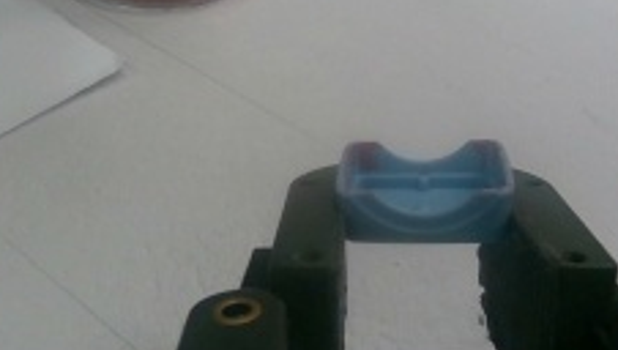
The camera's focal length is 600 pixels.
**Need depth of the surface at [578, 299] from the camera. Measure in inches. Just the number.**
2.5

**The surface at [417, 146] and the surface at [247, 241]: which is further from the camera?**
surface at [417, 146]

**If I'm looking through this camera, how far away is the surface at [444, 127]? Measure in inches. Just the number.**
8.6

